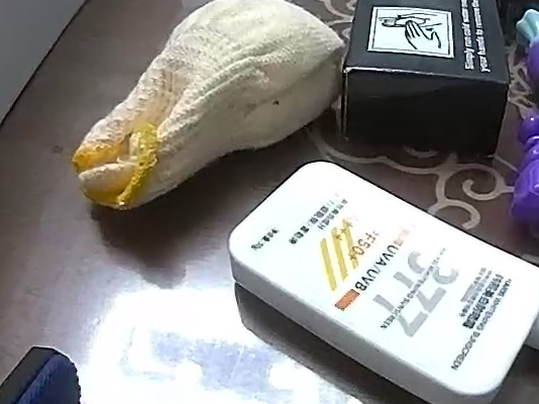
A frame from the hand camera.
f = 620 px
If you listed the objects in the order a Hebrew reader scans a line, which comes first, the cream knitted glove or the white sunscreen bottle at (402, 285)? Answer: The white sunscreen bottle
Would pulling the white sunscreen bottle at (402, 285) toward the cream knitted glove mean dragging it to the right in the image? Answer: No
Going from the top of the image toward the bottom, which do you get to later: the white sunscreen bottle at (402, 285) or the cream knitted glove? Answer: The white sunscreen bottle
Using the usual image convention with the origin at the top-left corner, which has a greater row index: the white sunscreen bottle at (402, 285) or the cream knitted glove? Answer: The white sunscreen bottle
